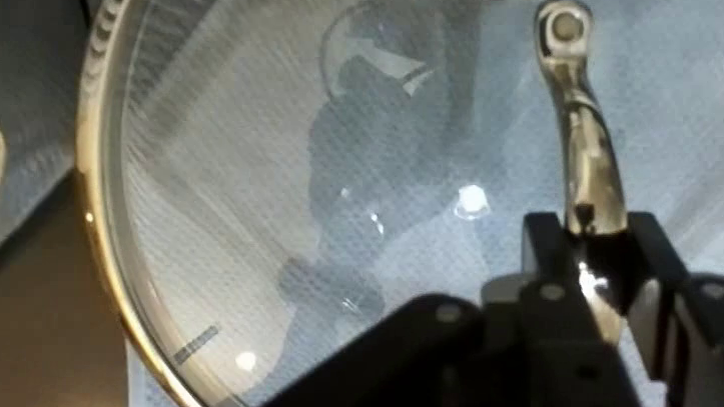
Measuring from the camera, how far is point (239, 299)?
0.36m

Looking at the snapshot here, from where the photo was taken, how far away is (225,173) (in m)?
0.34

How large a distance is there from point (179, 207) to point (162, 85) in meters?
0.06

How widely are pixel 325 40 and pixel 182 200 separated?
9.7cm

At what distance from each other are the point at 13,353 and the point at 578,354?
37.1 centimetres

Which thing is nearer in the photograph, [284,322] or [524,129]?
[524,129]

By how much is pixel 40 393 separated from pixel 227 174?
176mm

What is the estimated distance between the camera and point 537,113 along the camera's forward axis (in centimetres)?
31.3

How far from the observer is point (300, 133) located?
326 mm

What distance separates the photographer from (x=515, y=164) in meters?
0.32

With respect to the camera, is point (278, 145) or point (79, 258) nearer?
point (278, 145)

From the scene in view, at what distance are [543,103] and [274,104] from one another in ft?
0.38

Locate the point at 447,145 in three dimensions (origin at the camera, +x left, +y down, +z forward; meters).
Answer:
(-0.038, -0.026, 0.323)

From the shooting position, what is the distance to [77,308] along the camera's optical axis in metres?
0.39

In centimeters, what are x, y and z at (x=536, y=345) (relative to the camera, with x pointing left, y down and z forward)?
(-2.5, 2.1, 10.5)

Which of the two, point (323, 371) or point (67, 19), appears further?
point (67, 19)

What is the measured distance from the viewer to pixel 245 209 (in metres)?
0.34

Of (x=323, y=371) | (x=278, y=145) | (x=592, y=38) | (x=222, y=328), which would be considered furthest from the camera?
(x=222, y=328)

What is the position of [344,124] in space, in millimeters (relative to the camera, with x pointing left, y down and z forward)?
(7, -35, 323)

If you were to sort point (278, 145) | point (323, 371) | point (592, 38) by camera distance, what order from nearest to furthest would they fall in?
point (323, 371), point (592, 38), point (278, 145)

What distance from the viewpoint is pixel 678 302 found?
125mm

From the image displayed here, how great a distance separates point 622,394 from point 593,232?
0.228 ft

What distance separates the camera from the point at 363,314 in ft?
1.19
